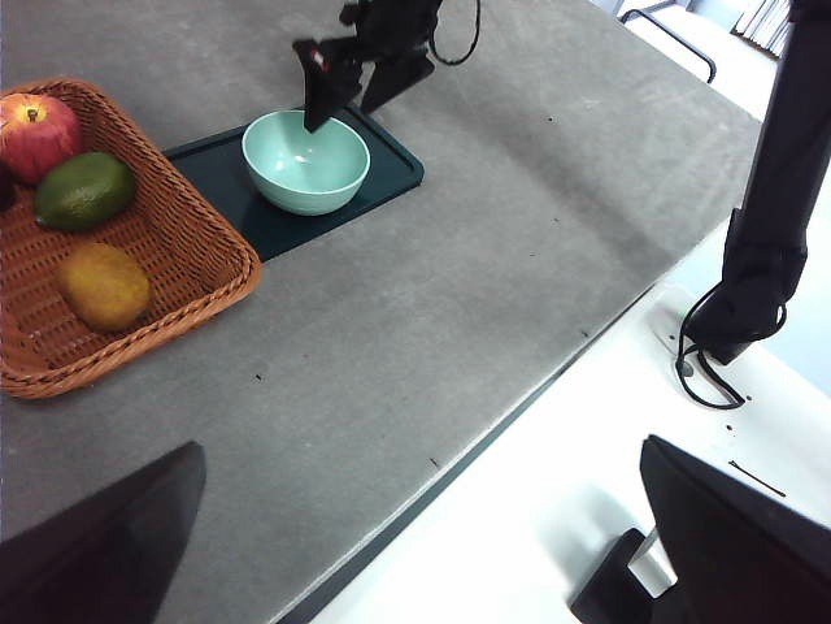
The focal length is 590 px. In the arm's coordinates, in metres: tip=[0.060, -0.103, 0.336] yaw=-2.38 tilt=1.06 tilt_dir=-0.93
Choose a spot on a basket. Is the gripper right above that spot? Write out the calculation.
Basket: pixel (200, 267)
Going straight down, the gripper lands: below the picture
Offset right in the picture ≈ -0.136 m
Offset up in the picture ≈ 0.292 m
Picture right, in the arm's axes = (cos(yaw), sin(yaw)) = (cos(-2.38), sin(-2.38)) = (-0.724, -0.690)
Picture up, in the arm's axes = (-sin(yaw), cos(yaw)) = (0.690, -0.724)
Move = offset right × picture right + offset up × picture up = -0.136 × (-0.724, -0.690) + 0.292 × (0.690, -0.724) = (0.300, -0.118) m
Target = tip + move = (0.060, -0.103) + (0.300, -0.118) = (0.360, -0.221) m
Distance to move = √(0.300² + (-0.118)²) = 0.322 m
Lined up (within 0.02 m)? 0.322 ≥ 0.02, so no
